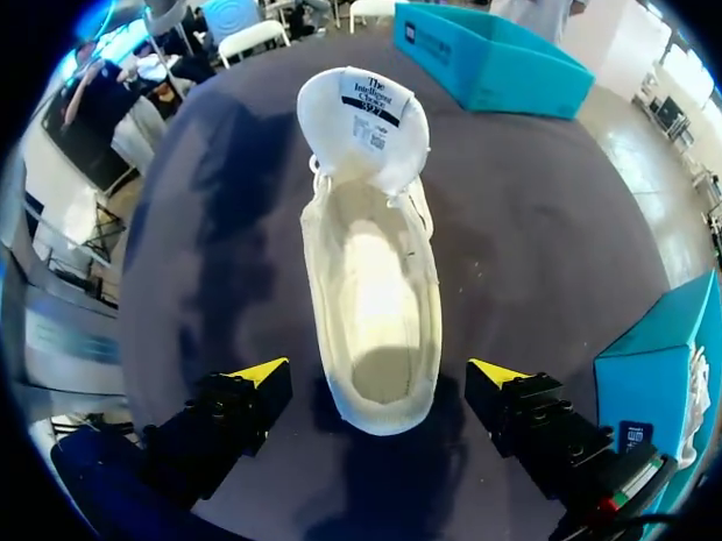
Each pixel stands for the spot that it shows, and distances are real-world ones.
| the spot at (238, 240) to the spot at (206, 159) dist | 20.7 centimetres |
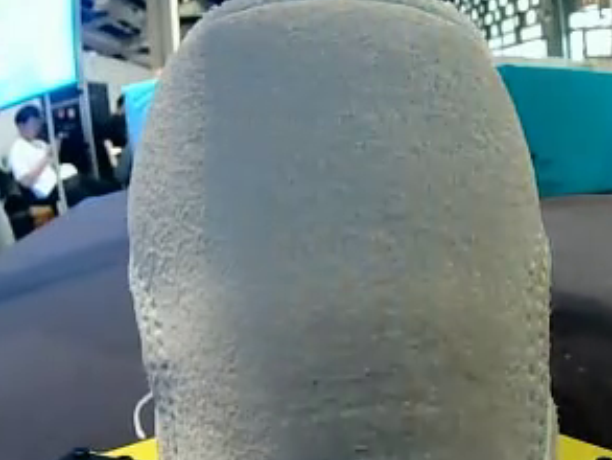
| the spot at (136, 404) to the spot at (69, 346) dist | 9.3 centimetres |
